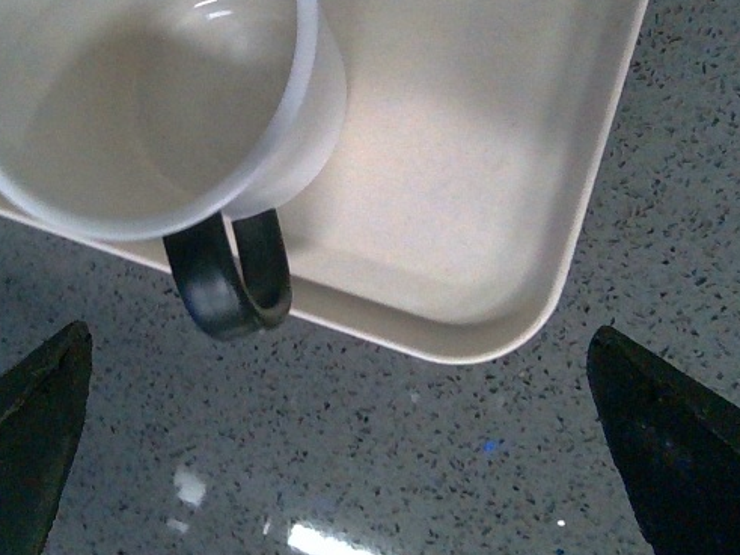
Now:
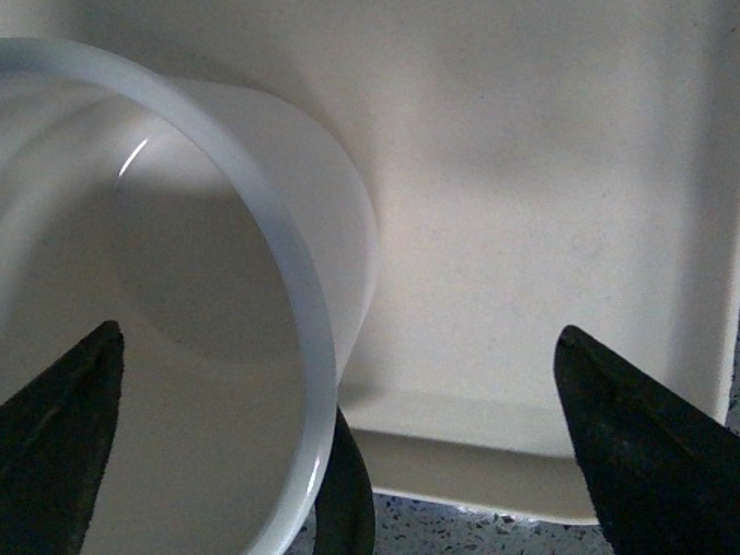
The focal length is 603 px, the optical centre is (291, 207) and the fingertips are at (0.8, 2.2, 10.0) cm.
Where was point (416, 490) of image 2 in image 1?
[324, 317]
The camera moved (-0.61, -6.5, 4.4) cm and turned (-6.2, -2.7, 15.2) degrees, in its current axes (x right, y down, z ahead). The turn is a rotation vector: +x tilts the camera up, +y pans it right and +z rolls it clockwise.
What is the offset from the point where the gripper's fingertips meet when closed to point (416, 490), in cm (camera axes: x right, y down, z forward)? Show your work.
Match in image 1: (324, 317)
Lens distortion: small
With the camera's turn undone = (324, 317) rotated by (6.2, 2.7, -15.2) degrees = (371, 236)
Parallax in y = 236 - 490 = -254 px
Pixels from centre = 236 - 207 = 29 px
Depth = (focal length * move down - pixels from centre * move ahead) / parallax = (603 * (-6.5) - 29 * 4.4) / (-254) = (-3919.5 - 127.6) / (-254) = -4047.1 / (-254) = 15.9 cm
Right of the camera = (x - centre x) * depth / focal length = (416 - 291) * 15.9 / 603 = 3.3 cm
Down from the camera = (y - centre y) * depth / focal length = (490 - 207) * 15.9 / 603 = 7.5 cm
Offset = (right, down, depth) - fingertips = (3.3, 7.5, 15.9) - (0.8, 2.2, 10.0) = (2.5, 5.3, 5.9) cm
Is that point where the fingertips would close? no
